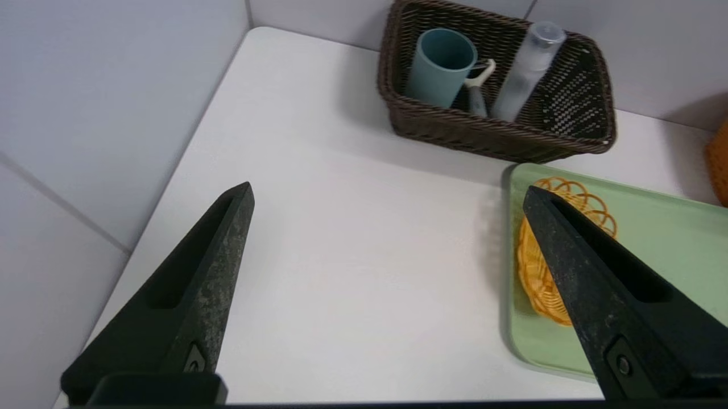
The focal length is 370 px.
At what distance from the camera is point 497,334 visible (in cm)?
40.5

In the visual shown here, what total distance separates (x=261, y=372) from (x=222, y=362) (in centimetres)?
4.1

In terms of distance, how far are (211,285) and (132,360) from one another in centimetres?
2.3

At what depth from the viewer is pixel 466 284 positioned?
42.8cm

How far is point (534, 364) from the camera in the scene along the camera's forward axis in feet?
1.28

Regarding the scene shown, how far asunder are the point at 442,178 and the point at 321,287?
0.713ft

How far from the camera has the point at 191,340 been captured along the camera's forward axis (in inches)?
2.90

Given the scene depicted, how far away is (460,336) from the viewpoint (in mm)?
399

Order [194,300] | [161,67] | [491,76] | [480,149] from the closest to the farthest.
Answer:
[194,300]
[161,67]
[480,149]
[491,76]

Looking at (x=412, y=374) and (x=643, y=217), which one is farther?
(x=643, y=217)

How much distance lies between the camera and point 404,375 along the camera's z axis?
1.228ft

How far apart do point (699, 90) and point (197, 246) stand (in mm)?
732

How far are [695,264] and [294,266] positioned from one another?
51.6 cm

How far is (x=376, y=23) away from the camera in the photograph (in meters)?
0.56

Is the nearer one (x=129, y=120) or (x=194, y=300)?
(x=194, y=300)

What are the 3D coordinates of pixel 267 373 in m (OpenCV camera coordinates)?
(-0.095, 0.165, 0.362)

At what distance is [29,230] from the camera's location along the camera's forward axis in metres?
0.26

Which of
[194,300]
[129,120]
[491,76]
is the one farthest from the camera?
[491,76]

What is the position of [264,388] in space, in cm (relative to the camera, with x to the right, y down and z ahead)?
(-9.6, 17.7, 35.6)

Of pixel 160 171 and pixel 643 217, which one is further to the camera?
pixel 643 217

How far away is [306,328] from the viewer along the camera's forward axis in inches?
15.19

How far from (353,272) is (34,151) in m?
0.30

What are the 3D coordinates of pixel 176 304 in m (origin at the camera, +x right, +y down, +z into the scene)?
(-0.040, 0.021, 0.077)
